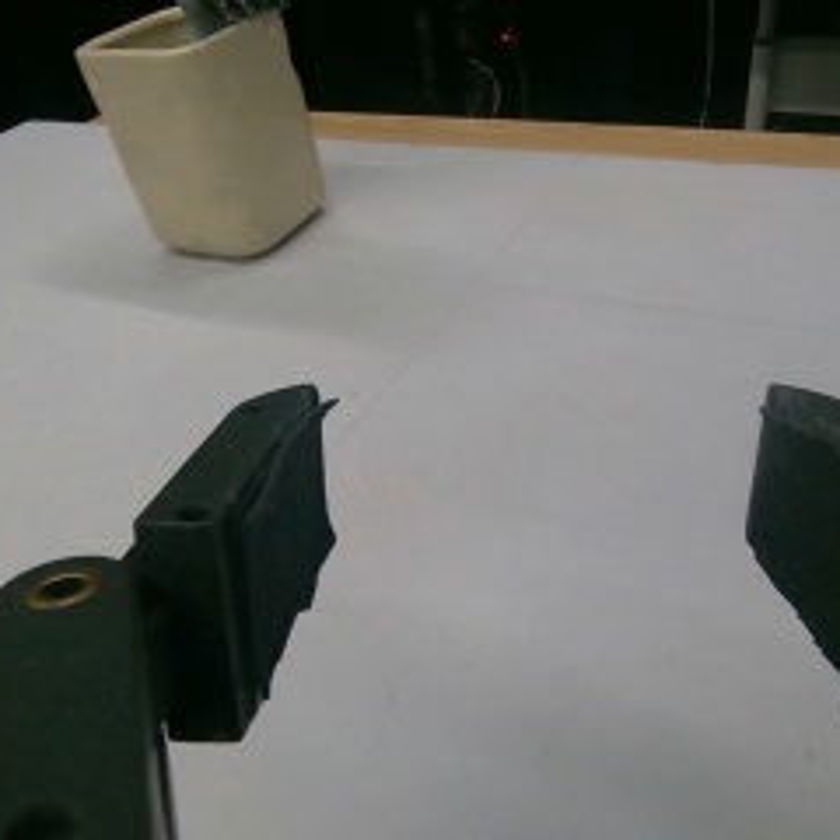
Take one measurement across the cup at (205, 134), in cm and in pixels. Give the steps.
True span ≈ 9.7 cm
Opposite edges: (126, 168), (303, 92)
Span in the image = √((303 − 126)² + (168 − 92)²) = 193 px
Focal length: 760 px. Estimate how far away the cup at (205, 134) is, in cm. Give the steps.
Depth = focal length × true span / span in the image = 760 × 9.7 / 193 = 38.2 cm
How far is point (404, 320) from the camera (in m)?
0.340
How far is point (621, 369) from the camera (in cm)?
29.3
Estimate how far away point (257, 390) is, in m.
0.313
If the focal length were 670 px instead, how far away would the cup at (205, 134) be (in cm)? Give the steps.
Depth = focal length × true span / span in the image = 670 × 9.7 / 193 = 33.7 cm
